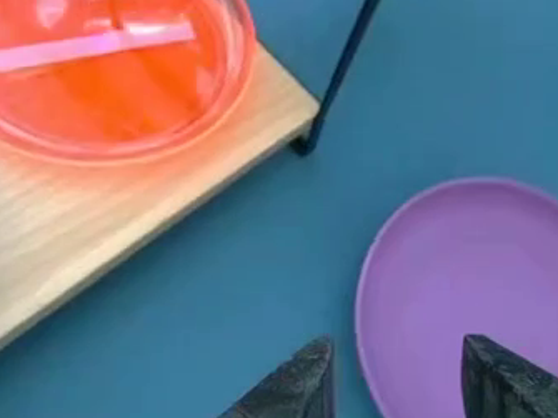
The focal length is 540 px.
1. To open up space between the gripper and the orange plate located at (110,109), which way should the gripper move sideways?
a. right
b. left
a
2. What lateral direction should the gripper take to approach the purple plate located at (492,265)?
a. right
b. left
a
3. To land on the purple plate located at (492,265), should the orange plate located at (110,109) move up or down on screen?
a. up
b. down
b
